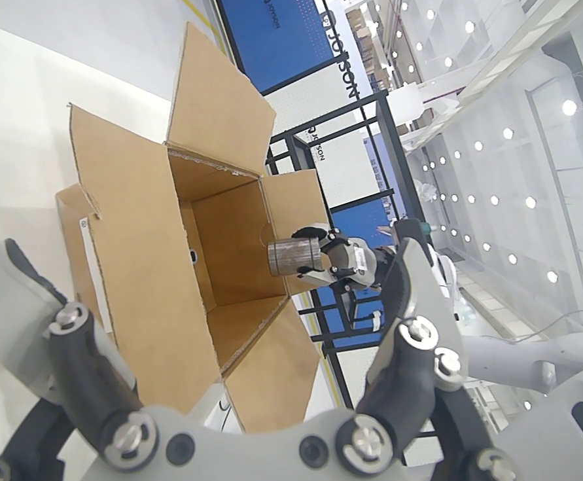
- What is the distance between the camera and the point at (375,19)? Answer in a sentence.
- The depth of the point at (375,19) is 5792 millimeters.
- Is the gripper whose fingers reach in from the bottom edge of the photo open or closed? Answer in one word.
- Open
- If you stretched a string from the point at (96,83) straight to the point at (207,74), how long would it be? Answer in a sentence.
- Measured point to point, the point at (96,83) and the point at (207,74) are 234 millimeters apart.
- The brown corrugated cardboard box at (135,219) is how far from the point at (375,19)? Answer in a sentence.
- A string stretched from the point at (375,19) to the brown corrugated cardboard box at (135,219) would measure 7116 millimeters.
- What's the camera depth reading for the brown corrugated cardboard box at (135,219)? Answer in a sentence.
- The brown corrugated cardboard box at (135,219) is at a depth of 213 millimeters.
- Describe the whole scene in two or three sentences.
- A wrist or gripper camera looks at a cardboard box with its flaps spread open, while a second robotic gripper holds a metallic-looking cylinder over it. Behind them are dark metal frames, blue and white panels, and a bright indoor space with many round ceiling lights. The view is turned sideways.
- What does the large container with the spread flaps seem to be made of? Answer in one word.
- Cardboard
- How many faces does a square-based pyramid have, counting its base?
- A square-based pyramid has five faces.
